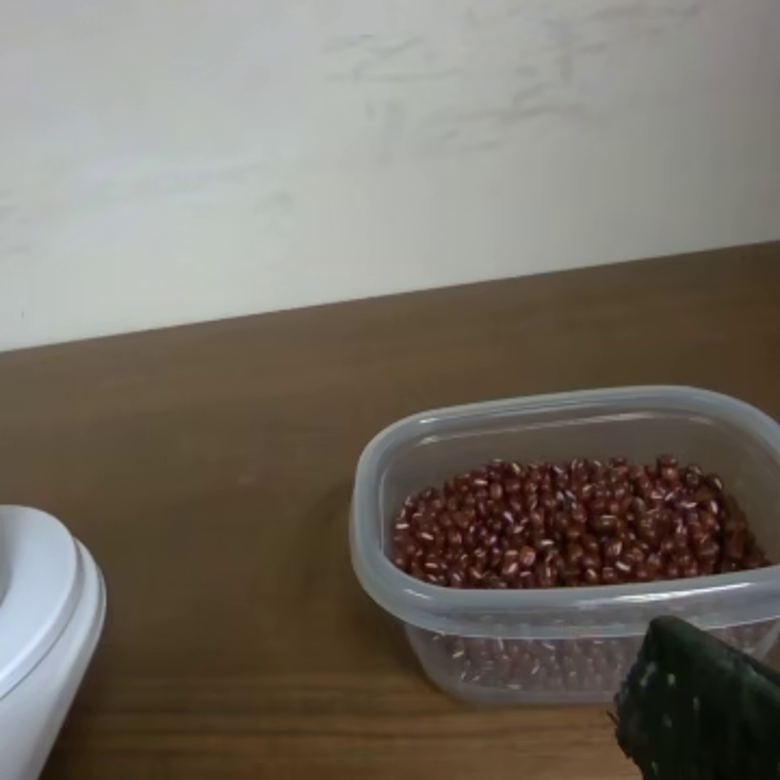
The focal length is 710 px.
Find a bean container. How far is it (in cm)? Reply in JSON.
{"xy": [512, 646], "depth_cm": 23.2}
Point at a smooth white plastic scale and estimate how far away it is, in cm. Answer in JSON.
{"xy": [35, 642], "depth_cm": 28.6}
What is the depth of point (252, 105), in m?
0.548
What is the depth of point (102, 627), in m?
0.322
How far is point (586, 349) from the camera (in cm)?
47.6
